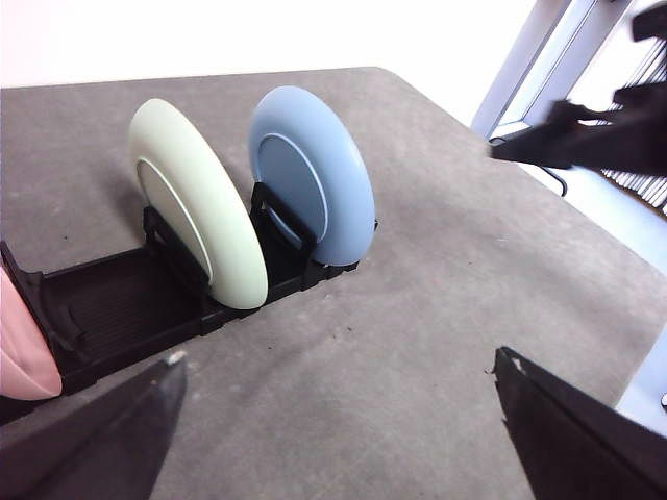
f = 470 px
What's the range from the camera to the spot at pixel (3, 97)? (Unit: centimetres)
~61.4 cm.
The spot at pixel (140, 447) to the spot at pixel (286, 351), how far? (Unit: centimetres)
~38.0 cm.
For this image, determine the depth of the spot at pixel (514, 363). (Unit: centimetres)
~11.0 cm.
